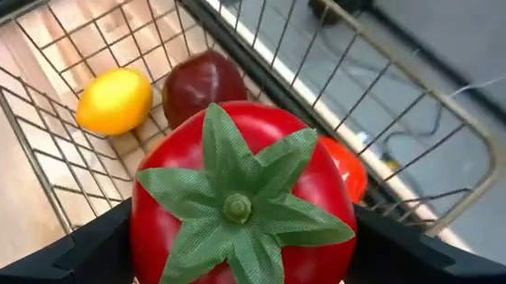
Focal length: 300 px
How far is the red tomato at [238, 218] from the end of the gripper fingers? From the fingertips, the distance to the red tomato at [238, 218] comes to 3.6 centimeters.
